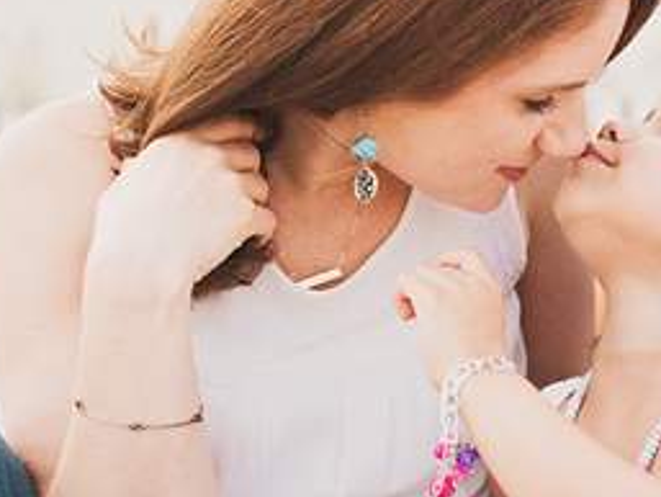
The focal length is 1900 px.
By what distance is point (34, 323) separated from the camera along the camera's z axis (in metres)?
2.52

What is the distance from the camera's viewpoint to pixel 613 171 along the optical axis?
98.6 inches

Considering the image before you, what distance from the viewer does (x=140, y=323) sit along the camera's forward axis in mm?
2334

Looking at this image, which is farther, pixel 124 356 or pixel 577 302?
pixel 577 302

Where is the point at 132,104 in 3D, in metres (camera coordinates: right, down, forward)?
(-0.27, -0.20, 2.64)

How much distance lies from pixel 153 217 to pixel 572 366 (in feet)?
2.37

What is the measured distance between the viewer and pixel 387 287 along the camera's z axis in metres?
2.55

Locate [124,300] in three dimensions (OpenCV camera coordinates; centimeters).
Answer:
(-25, 6, 234)

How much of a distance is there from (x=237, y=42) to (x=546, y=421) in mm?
630

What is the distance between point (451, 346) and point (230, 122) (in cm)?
45

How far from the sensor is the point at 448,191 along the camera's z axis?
250 centimetres

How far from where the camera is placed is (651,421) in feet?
8.13

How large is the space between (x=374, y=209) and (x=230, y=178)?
25 centimetres

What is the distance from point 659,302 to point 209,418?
619 millimetres

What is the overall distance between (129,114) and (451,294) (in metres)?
0.56

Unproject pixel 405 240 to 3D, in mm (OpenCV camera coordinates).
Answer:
(101, -11, 2577)

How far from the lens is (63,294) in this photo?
253 cm

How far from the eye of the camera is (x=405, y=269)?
257 cm

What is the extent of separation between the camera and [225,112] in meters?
2.52
